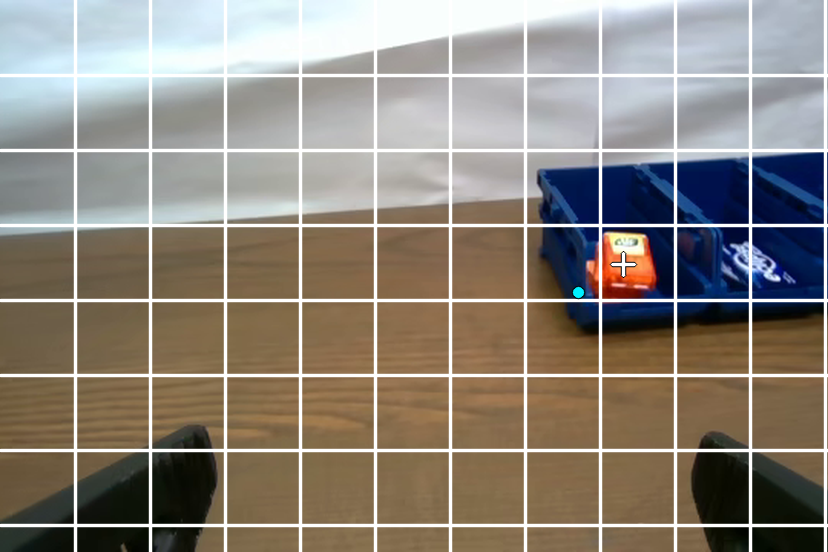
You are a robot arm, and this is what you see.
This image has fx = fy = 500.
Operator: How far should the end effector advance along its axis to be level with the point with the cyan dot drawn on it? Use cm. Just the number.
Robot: 27.1
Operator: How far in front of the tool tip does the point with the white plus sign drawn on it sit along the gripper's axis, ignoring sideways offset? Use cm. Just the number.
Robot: 29.7
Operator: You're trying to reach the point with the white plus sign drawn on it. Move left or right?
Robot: right
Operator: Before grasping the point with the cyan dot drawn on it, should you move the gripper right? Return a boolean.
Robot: true
